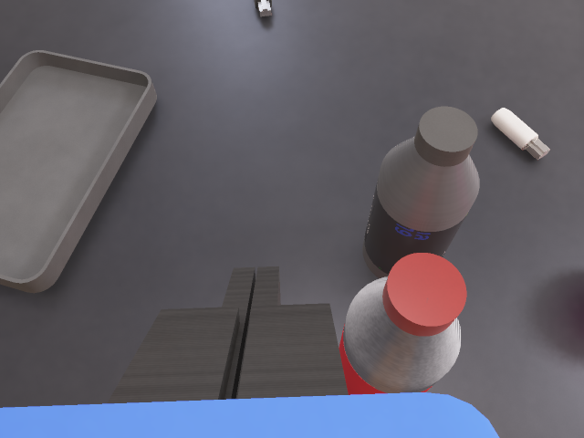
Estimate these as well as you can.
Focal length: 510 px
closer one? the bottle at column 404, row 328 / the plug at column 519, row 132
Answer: Should be the bottle.
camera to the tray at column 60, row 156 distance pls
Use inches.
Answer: Roughly 17.2in from the viewpoint.
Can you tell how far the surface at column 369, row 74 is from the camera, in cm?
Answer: I'd estimate 48.1cm.
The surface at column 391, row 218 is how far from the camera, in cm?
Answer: About 30.5cm.
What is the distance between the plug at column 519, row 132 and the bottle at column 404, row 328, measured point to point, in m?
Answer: I'd say 0.299m.
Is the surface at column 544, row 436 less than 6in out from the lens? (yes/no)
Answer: no
